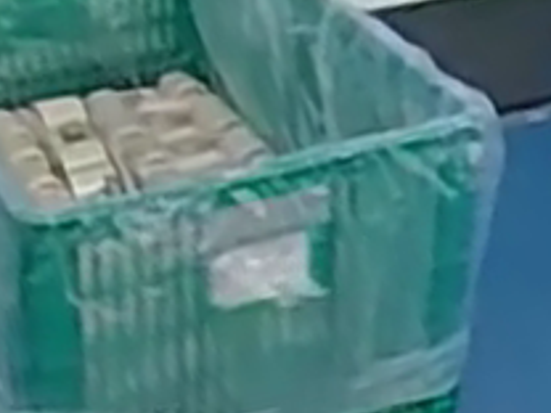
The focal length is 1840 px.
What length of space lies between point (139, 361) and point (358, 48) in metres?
0.39

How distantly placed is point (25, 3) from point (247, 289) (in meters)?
0.59

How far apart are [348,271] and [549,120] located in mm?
870

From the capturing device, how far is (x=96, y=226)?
1515mm

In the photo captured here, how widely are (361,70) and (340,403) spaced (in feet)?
1.04

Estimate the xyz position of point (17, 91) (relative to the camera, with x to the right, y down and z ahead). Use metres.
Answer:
(-0.294, -0.131, 2.108)

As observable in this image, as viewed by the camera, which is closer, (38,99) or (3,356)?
(3,356)

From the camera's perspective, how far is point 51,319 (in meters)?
1.51

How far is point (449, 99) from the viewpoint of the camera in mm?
1666

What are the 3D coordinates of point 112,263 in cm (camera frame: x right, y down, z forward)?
(-13.5, 4.7, 152.1)

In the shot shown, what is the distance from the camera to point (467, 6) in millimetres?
2405

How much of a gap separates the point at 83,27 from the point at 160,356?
1.974ft

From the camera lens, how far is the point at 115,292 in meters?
1.54

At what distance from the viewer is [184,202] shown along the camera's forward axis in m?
1.55

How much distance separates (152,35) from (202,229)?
0.62 meters

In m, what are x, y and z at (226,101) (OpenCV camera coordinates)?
(-0.057, -0.121, 2.134)

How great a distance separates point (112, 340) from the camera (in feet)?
5.18

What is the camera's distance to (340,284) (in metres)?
1.68

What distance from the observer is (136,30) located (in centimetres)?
210.3
